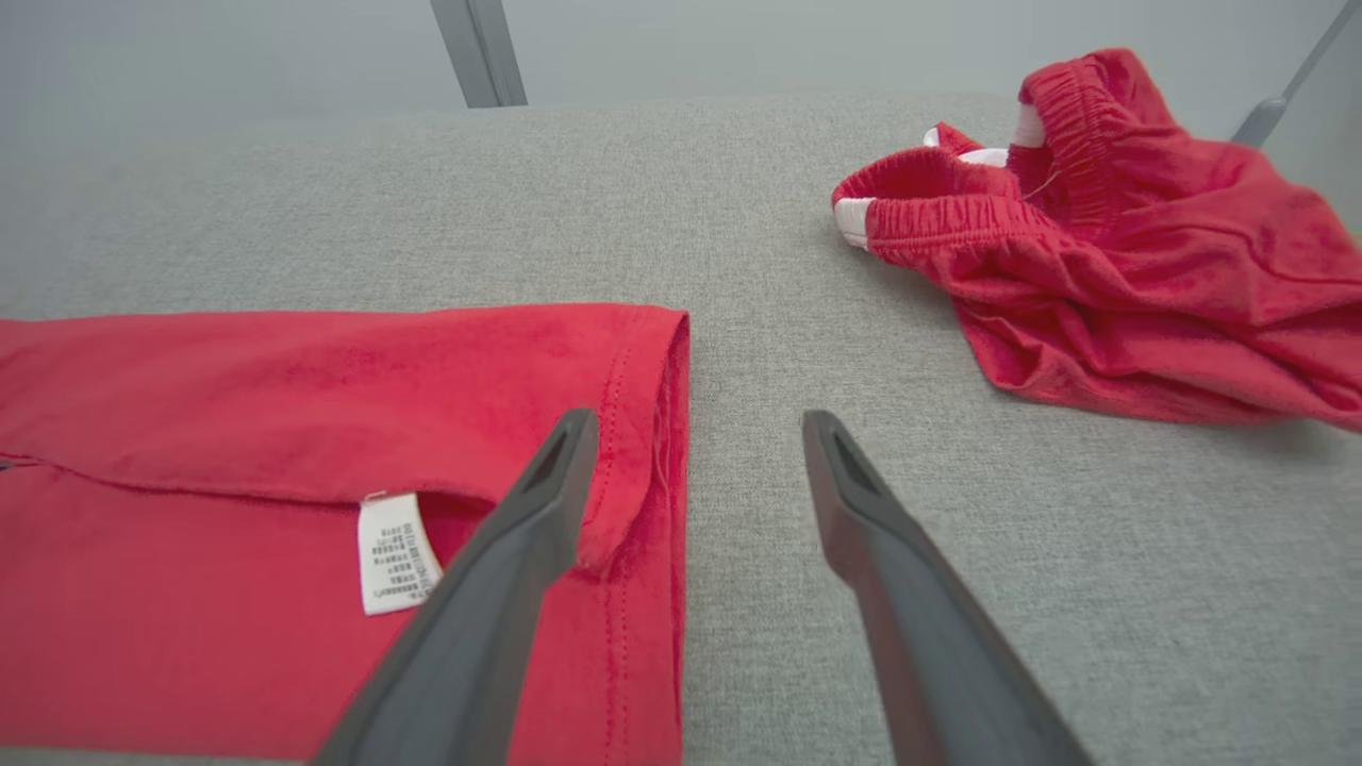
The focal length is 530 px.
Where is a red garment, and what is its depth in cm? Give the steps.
Position in the image: (1146, 269)
Edge pixels: (1031, 397), (1225, 143)
Span in pixels = √((1225 - 1031)² + (397 - 143)²) = 320 px
Real span ≈ 10.3 cm
Distance from the camera = focal length × real span / span in pixels = 530 × 10.3 / 320 = 17.1 cm
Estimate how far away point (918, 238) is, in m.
0.19
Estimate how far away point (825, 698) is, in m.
0.13
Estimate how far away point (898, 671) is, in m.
0.07
